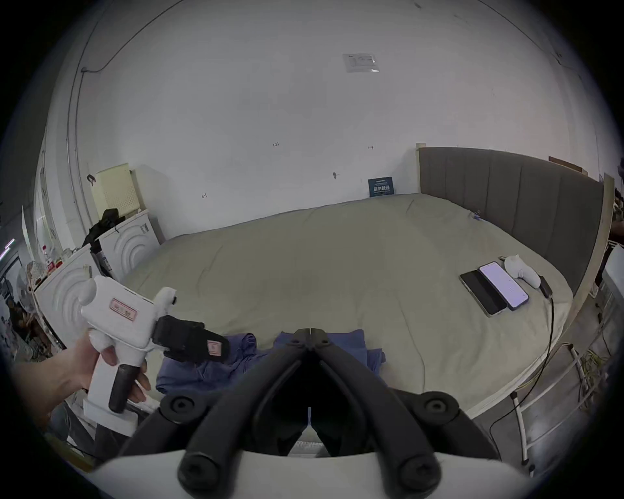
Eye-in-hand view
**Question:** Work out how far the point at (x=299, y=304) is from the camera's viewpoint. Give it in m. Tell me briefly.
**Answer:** The depth is 0.420 m.

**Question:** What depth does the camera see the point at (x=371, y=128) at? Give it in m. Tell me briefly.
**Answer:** The point at (x=371, y=128) sits about 1.005 m away.

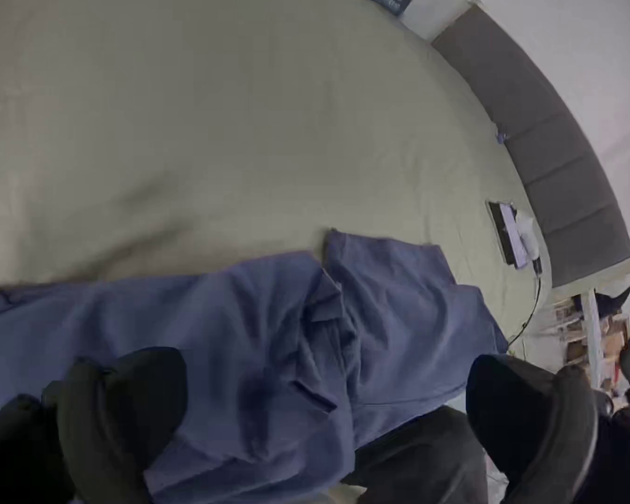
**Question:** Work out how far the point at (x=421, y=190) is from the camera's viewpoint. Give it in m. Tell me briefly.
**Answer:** The depth is 0.336 m.

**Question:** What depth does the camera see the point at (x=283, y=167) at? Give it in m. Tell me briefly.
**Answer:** The point at (x=283, y=167) sits about 0.222 m away.

